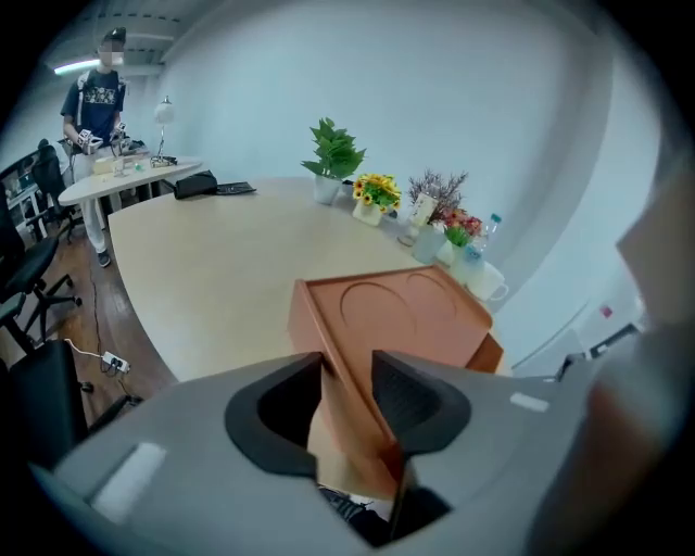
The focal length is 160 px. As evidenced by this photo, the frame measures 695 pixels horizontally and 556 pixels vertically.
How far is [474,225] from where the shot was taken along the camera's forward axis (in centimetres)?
41.0

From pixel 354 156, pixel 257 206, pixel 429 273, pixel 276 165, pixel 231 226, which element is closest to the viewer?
pixel 429 273

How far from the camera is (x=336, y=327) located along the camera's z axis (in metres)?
0.125

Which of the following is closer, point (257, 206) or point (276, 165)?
point (257, 206)

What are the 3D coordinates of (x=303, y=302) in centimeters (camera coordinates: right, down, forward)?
(-3.6, 2.1, 13.1)

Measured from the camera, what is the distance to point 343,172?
538 mm

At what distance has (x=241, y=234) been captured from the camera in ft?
0.966

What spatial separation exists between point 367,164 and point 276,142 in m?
0.746

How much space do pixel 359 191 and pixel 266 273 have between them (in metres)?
0.381

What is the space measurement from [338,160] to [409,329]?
59.0 cm

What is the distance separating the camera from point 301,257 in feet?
0.980

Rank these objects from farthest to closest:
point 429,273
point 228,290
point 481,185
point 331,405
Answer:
point 481,185 → point 429,273 → point 228,290 → point 331,405

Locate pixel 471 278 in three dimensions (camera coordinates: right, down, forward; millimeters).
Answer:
(361, 5, 410)

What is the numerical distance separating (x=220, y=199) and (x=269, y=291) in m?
0.387

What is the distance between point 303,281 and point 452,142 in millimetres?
1056

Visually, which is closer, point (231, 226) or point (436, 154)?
point (231, 226)

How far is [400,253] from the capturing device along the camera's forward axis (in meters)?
0.458

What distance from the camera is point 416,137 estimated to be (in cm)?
69.4

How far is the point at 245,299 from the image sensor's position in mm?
197

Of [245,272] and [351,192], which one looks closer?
[245,272]

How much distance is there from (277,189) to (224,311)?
0.558 meters

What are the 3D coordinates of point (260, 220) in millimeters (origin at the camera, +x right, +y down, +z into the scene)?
(-208, -133, 352)

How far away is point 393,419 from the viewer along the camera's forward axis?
73mm
